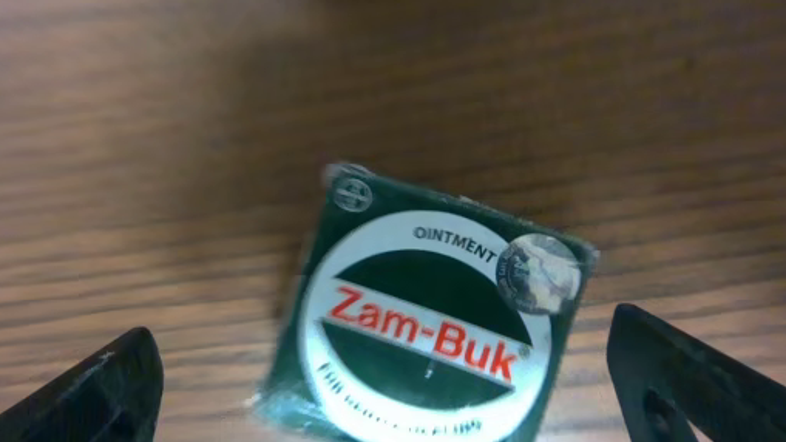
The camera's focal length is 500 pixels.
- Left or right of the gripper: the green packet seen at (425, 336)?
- Right.
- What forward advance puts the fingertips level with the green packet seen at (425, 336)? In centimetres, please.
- 1.5 cm.
